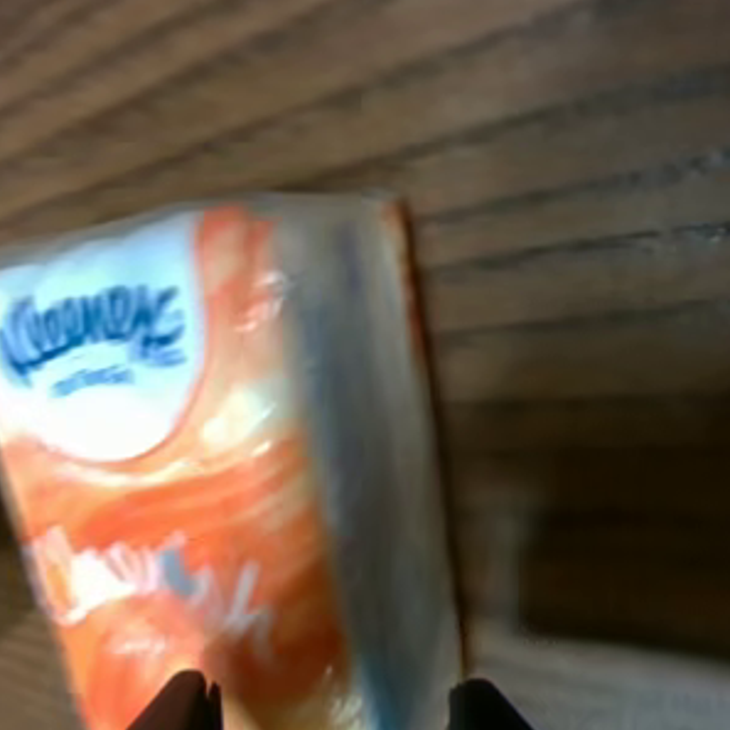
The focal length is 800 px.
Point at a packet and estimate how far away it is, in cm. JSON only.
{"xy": [190, 352], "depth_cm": 8.0}
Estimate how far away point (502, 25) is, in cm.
8.2
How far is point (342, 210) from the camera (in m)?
0.09
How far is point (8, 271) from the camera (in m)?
0.09
